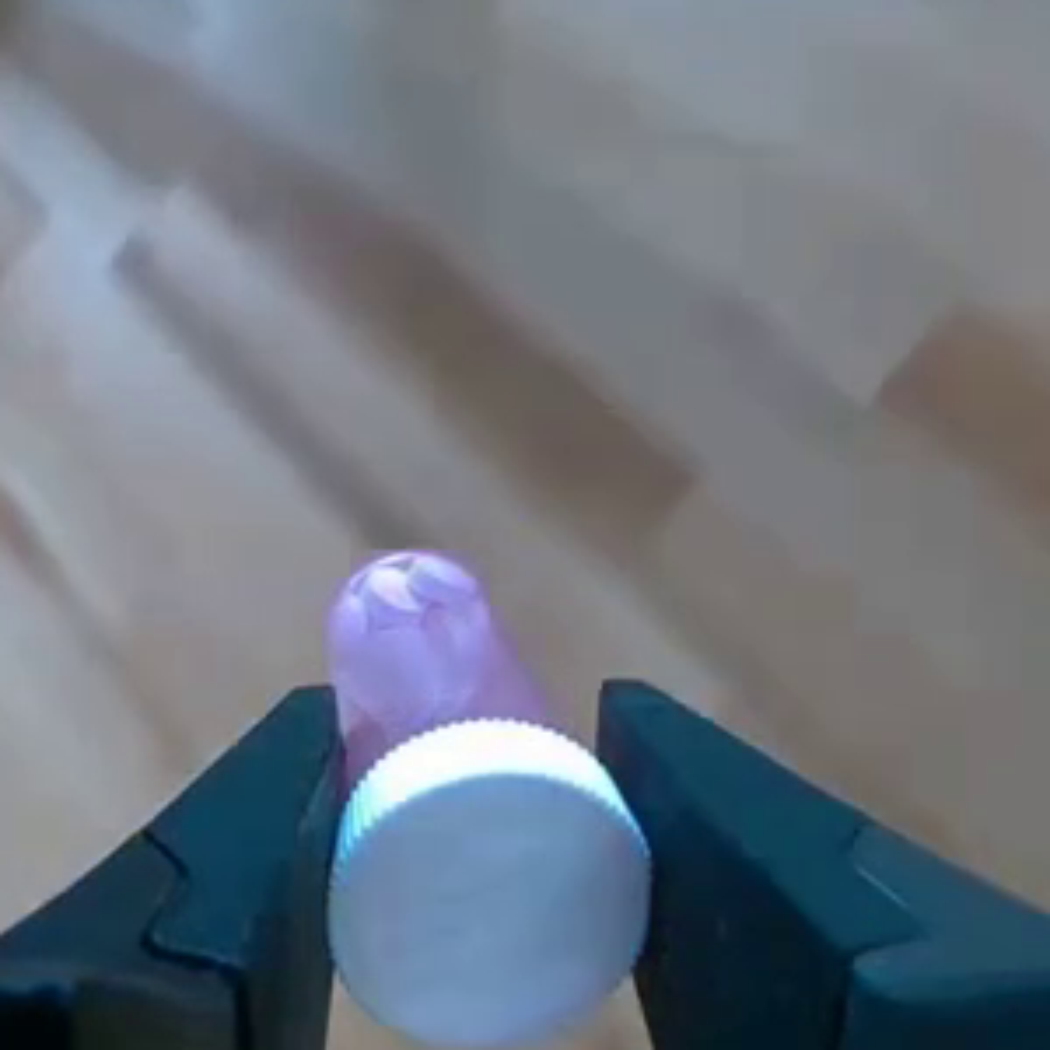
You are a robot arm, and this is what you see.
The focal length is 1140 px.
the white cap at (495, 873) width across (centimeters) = 2.5
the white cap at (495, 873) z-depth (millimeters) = 85
